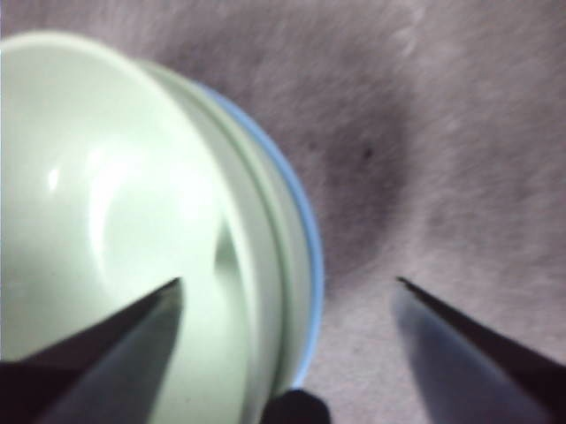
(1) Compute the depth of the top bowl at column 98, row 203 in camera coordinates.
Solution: 170 mm
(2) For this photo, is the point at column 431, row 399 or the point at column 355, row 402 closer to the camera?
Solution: the point at column 431, row 399
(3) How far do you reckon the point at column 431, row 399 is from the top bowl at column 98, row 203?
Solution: 145 mm
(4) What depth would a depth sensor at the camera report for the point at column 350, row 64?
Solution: 163 mm
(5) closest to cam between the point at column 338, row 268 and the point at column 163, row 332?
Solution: the point at column 163, row 332
